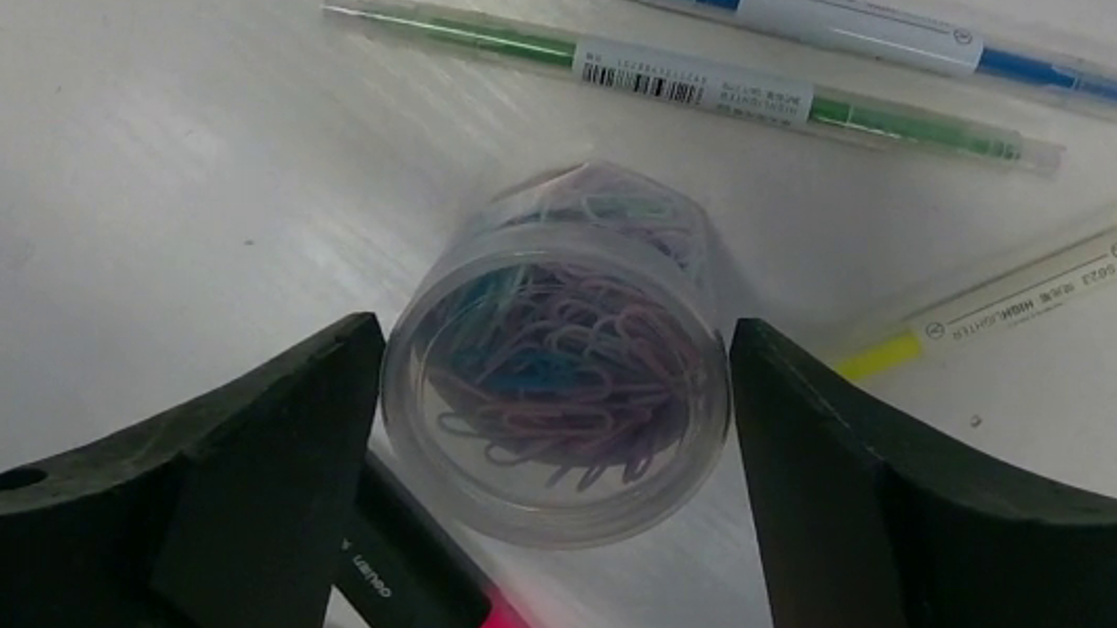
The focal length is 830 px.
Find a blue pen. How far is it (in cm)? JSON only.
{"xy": [772, 5], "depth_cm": 16.7}
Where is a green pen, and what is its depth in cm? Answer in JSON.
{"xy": [736, 91], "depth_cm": 17.1}
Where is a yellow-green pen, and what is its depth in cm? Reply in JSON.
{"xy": [1034, 289], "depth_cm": 17.9}
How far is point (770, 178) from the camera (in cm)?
17.6
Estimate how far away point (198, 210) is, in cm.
18.7
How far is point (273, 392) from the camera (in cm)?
10.2
